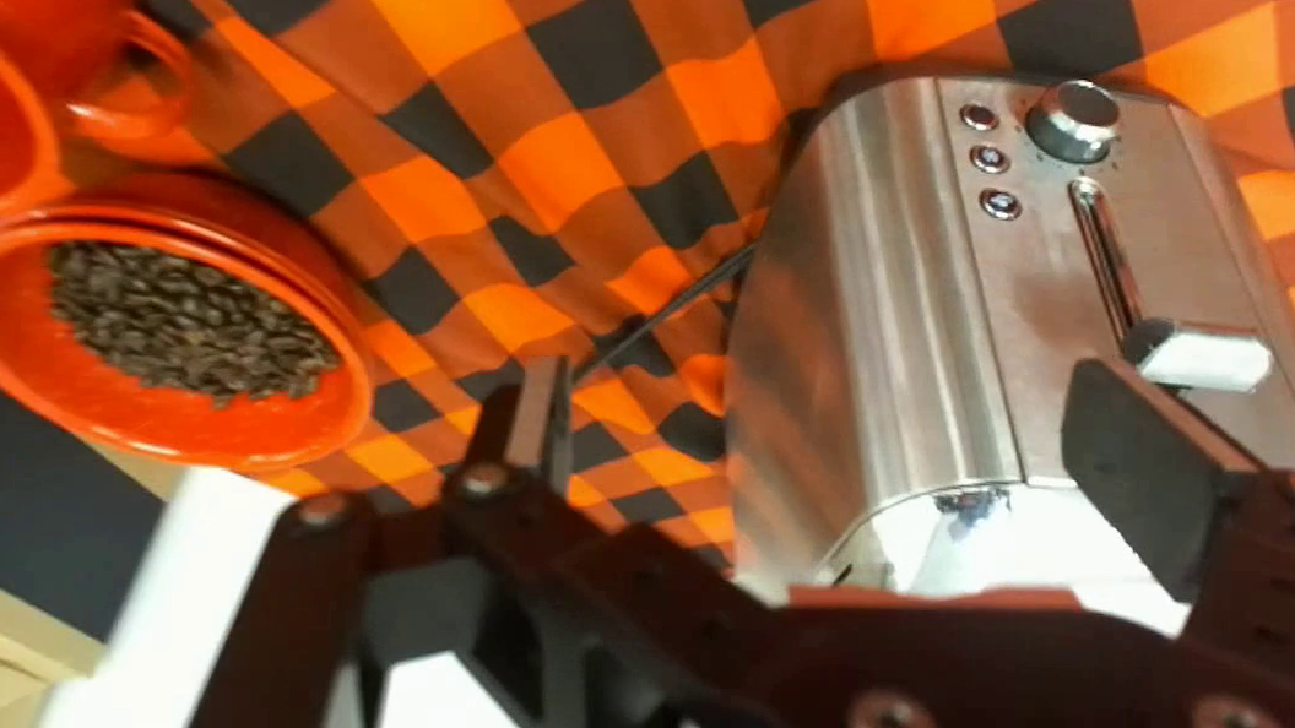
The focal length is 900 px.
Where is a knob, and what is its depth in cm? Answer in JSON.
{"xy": [1076, 120], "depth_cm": 26.4}
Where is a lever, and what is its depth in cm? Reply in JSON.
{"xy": [1202, 356], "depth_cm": 21.7}
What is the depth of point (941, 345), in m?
0.231
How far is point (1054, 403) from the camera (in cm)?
21.7
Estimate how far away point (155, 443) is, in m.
0.429
